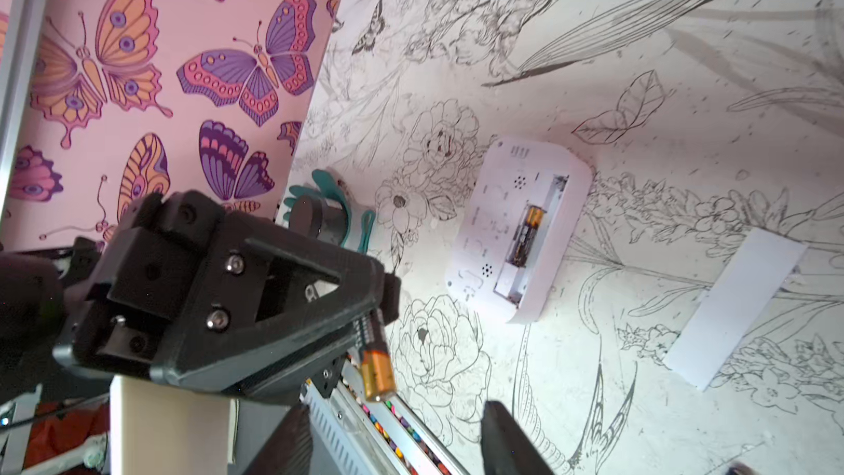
Q1. Trimming the image upward from its lower edge, which of the alarm or the white strip is the first to be trimmed off?
A) the white strip B) the alarm
A1. A)

Q2. After rotating this photo by 360 degrees, is the white strip to the left or right of the alarm?
A) right B) left
A2. A)

Q3. Between the claim that the alarm is further left than the white strip and the claim that the white strip is further left than the alarm, which is mistaken, the first claim or the second claim?
A) the second claim B) the first claim
A3. A)

